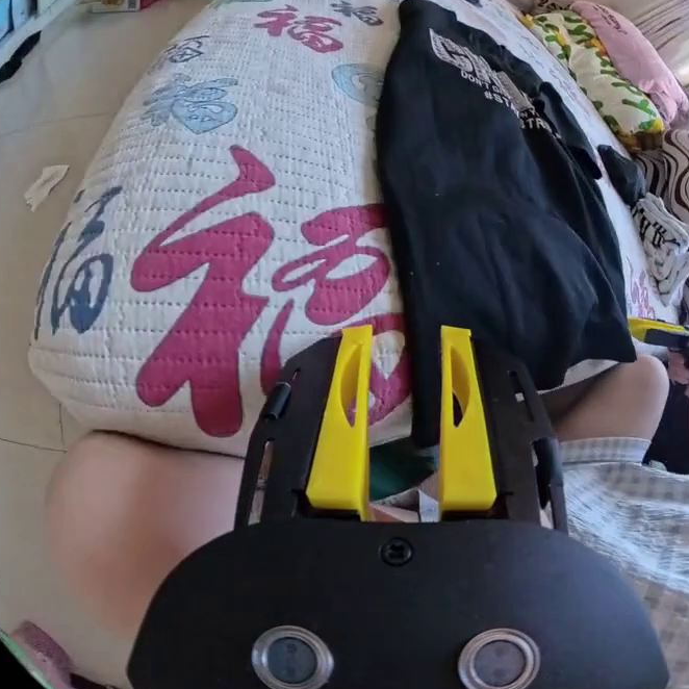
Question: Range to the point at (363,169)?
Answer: Approximately 19.8 cm.

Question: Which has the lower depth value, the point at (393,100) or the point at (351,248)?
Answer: The point at (351,248).

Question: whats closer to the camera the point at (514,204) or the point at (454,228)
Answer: The point at (454,228).

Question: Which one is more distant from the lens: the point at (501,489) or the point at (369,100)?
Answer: The point at (369,100).

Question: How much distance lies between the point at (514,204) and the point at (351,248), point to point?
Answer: Approximately 20.0 cm.

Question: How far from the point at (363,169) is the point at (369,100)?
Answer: Approximately 10.1 cm.

